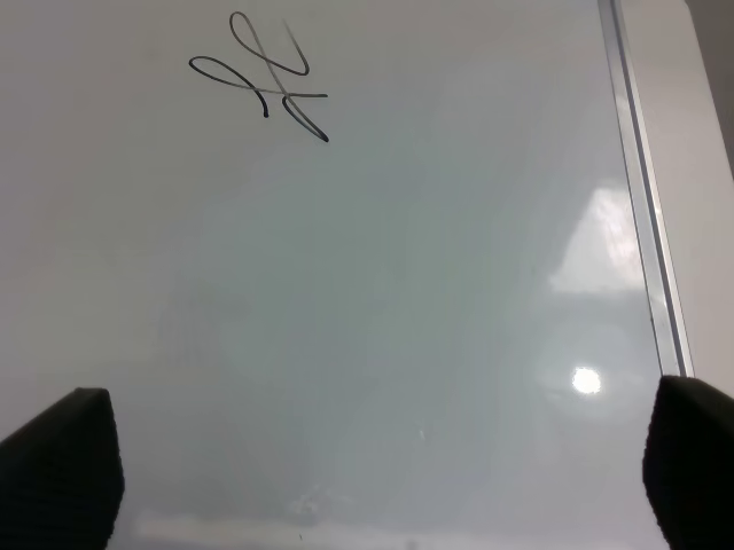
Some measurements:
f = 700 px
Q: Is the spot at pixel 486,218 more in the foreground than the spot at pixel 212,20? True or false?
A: true
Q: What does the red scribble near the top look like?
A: The scribble is black or dark grey, not red, and it is a looping, crossing line.
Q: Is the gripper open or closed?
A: It is open.
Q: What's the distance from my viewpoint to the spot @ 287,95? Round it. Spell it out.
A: fifty-five centimetres
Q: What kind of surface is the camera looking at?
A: It is a smooth, glossy, pale surface that looks like a whiteboard with a metallic strip along one side.
